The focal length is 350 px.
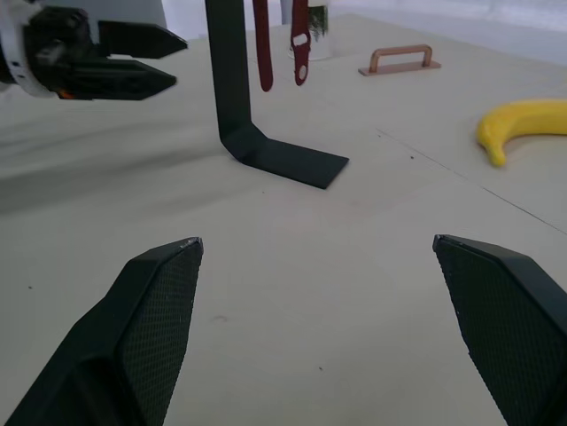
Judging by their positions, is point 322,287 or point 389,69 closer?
point 322,287

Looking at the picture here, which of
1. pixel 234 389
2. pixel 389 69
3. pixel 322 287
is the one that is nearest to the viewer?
pixel 234 389

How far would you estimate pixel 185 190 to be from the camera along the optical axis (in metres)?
0.300

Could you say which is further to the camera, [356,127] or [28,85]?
[356,127]

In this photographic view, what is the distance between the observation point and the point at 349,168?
12.68 inches

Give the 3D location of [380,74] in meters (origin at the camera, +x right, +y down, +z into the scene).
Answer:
(0.146, -0.205, 0.530)

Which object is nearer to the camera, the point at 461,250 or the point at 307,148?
the point at 461,250

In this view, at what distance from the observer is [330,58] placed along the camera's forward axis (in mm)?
601

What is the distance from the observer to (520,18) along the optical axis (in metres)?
0.708

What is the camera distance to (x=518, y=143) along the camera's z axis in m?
0.351

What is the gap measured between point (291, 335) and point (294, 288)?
0.103ft

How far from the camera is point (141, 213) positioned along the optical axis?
0.904 feet

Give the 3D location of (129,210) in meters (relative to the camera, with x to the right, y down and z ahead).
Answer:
(-0.123, 0.001, 0.278)

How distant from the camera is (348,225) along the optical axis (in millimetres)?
259

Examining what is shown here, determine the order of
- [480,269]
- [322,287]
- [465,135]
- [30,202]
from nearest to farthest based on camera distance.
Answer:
[480,269] → [322,287] → [30,202] → [465,135]

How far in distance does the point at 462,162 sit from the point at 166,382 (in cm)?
32.6

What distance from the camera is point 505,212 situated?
26.6 centimetres

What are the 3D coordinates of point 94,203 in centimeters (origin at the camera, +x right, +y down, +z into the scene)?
(-15.6, -0.5, 28.6)

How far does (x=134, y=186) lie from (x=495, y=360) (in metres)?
0.295

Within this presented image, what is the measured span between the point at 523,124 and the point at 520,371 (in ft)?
1.193

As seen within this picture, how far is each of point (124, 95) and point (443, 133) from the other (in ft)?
1.020

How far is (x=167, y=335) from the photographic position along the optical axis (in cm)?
7.4

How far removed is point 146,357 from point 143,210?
232 mm
